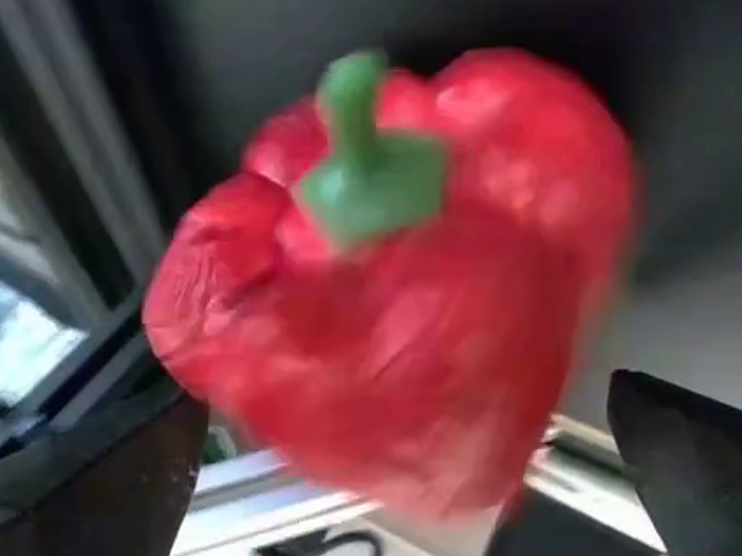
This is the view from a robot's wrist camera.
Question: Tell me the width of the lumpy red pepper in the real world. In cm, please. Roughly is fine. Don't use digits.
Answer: six centimetres

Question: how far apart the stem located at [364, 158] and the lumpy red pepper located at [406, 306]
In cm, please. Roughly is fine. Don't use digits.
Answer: two centimetres

